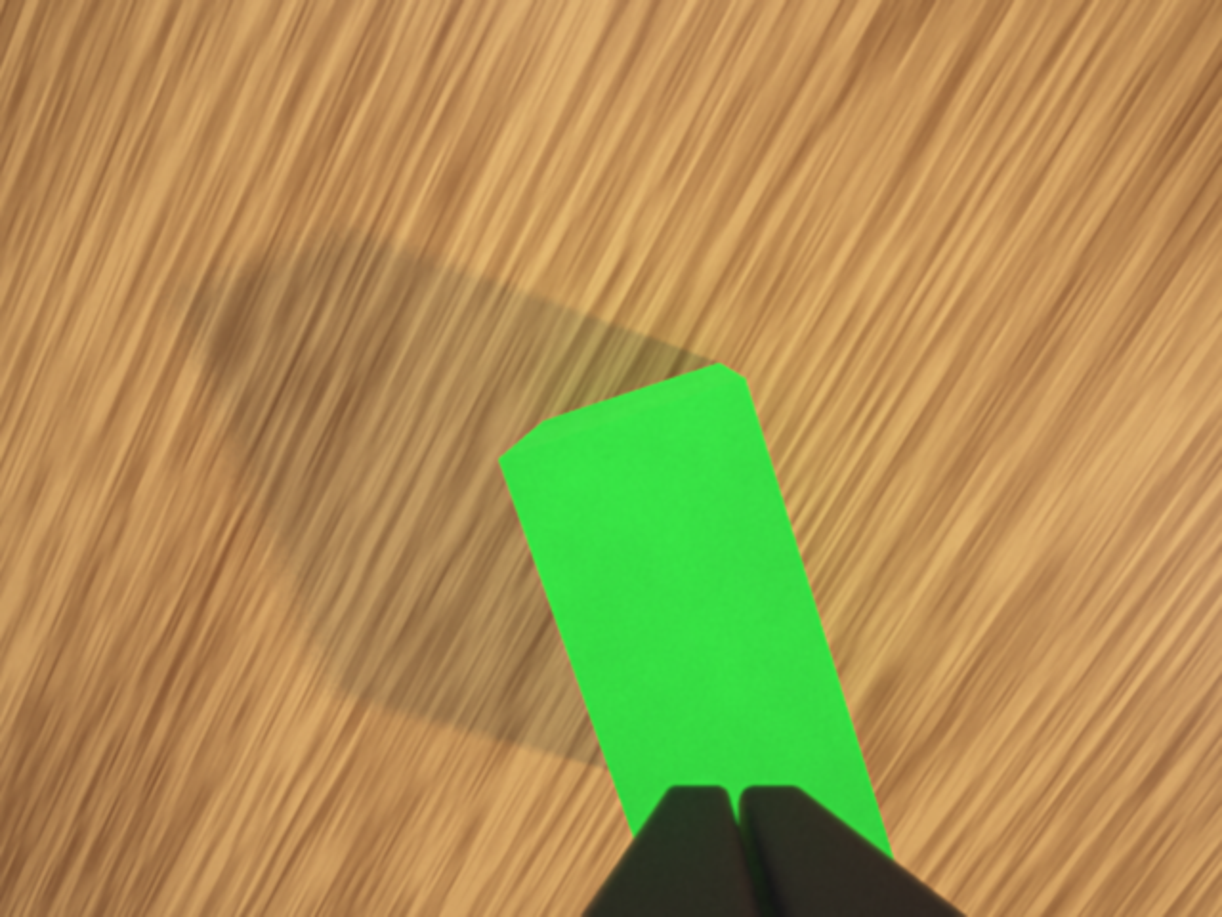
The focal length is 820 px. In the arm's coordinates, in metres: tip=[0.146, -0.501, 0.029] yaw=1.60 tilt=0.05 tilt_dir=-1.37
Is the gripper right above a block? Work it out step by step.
Block: at (686, 598)
Spot straight below the gripper: (701, 628)
Error right in the picture ≈ -0.003 m
Error up in the picture ≈ 0.006 m
Picture right, in the arm's axes = (cos(yaw), sin(yaw)) = (cos(1.60), sin(1.60)) = (-0.029, 1.000)
Picture up, in the arm's axes = (-sin(yaw), cos(yaw)) = (-1.000, -0.029)
Move = error right × picture right + error up × picture up = -0.003 × (-0.029, 1.000) + 0.006 × (-1.000, -0.029) = (-0.006, -0.003) m
Target = tip + move = (0.146, -0.501) + (-0.006, -0.003) = (0.140, -0.504) m
Distance to move = √((-0.006)² + (-0.003)²) = 0.007 m
Lined up (within 0.02 m)? 0.007 < 0.02, so yes
